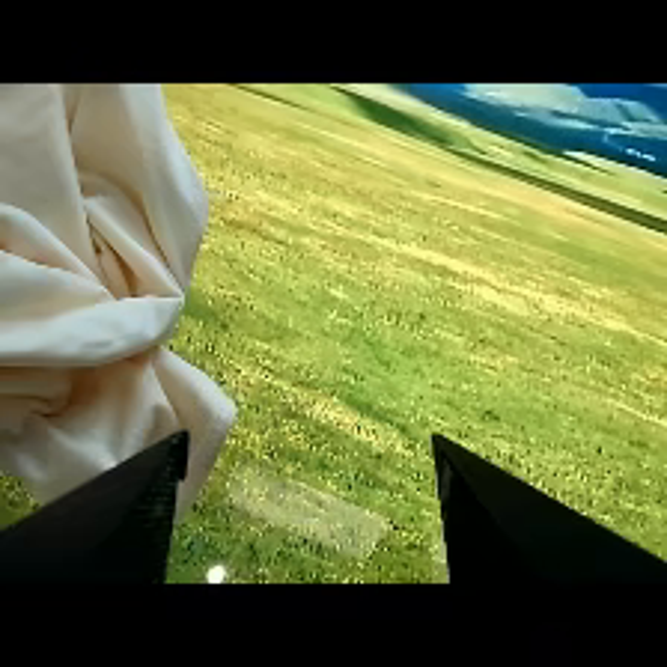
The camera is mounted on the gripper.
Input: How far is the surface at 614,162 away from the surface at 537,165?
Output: It comes to 4.2 centimeters.
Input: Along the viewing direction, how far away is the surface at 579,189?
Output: That's 39.1 centimeters.
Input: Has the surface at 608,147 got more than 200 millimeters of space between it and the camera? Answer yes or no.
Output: Yes
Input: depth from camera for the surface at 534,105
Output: Depth: 39.8 centimeters.
